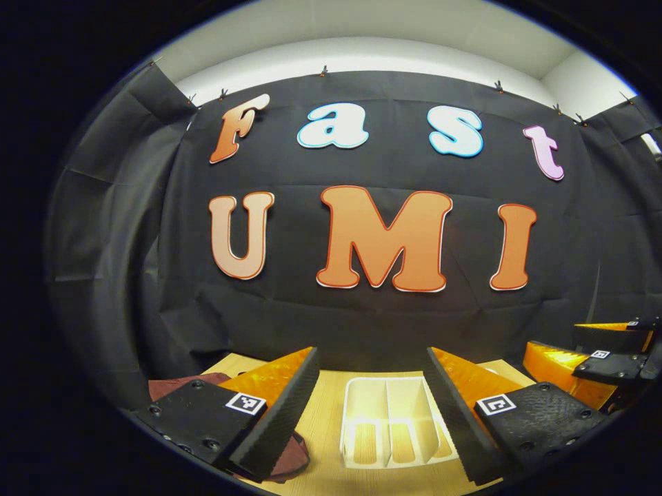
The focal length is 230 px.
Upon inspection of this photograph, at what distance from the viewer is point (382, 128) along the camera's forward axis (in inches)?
20.61

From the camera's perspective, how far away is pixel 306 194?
56.3 centimetres

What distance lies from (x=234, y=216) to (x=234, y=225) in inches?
1.20

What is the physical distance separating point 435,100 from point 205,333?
123.2cm

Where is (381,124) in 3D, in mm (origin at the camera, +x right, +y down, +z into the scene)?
(128, -406, 522)

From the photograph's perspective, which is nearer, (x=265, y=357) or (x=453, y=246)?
(x=453, y=246)

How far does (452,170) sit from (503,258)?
32.7cm

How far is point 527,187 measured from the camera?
45.3 cm

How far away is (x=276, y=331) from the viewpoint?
0.63 m

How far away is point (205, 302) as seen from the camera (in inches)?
26.92

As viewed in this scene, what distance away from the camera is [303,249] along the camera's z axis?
1.892 feet

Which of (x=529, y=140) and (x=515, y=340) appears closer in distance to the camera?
(x=529, y=140)

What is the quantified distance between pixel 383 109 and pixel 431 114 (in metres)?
0.15

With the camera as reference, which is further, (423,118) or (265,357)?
(265,357)

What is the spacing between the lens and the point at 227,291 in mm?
651

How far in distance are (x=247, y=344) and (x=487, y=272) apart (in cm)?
83.6

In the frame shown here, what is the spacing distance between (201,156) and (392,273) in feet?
2.68

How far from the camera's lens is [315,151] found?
55.4 cm

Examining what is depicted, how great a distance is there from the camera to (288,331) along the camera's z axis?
0.63m

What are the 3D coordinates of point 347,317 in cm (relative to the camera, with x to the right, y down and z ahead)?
(4.1, 22.2, 58.8)

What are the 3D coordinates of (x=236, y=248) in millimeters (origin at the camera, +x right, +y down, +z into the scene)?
(-293, 0, 628)
